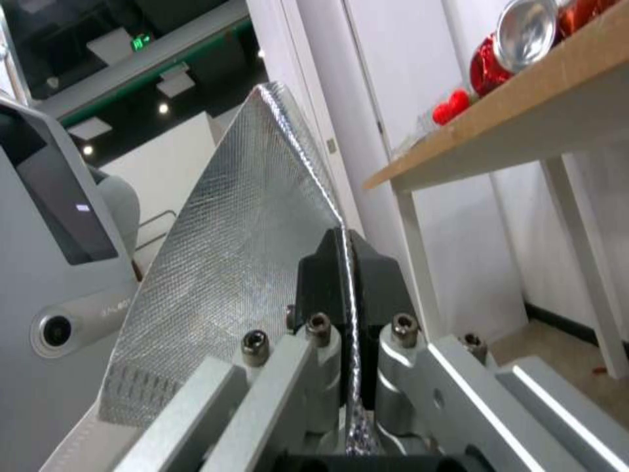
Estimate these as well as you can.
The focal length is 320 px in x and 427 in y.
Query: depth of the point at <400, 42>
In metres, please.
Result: 1.363 metres
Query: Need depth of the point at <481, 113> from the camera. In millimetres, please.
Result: 267 millimetres
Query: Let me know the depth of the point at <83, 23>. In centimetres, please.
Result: 334.3 centimetres
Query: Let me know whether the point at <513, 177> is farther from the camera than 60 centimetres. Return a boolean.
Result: true
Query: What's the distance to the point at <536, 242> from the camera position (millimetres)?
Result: 1276 millimetres
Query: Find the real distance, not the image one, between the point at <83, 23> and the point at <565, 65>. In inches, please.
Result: 174.8 inches
